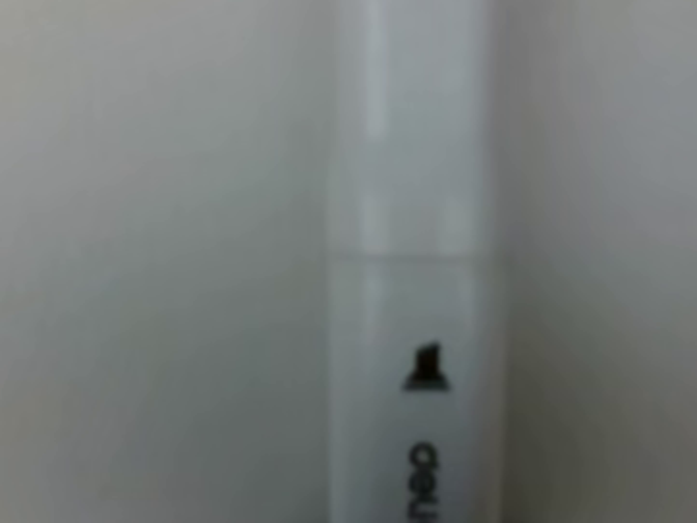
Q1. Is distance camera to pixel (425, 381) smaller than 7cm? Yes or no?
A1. no

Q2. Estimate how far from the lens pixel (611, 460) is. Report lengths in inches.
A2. ~4.5in

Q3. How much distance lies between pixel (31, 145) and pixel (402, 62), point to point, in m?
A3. ~0.036m

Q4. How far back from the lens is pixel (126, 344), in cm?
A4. ~10.8cm

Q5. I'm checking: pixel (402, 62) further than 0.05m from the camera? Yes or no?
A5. yes

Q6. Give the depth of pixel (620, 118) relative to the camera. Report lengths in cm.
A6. ~10.5cm

